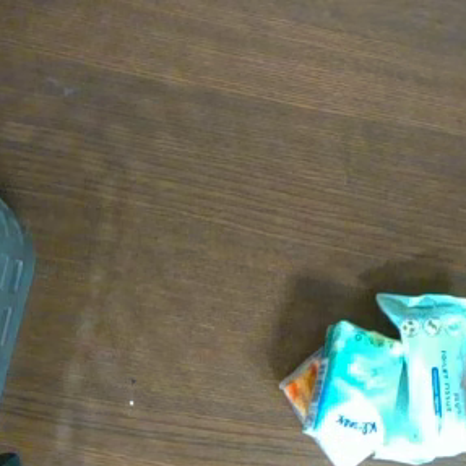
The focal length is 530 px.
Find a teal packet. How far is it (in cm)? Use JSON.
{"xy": [442, 322], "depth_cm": 35.3}
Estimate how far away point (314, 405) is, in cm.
33.9
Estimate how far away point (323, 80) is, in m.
0.41
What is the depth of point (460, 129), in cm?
40.7
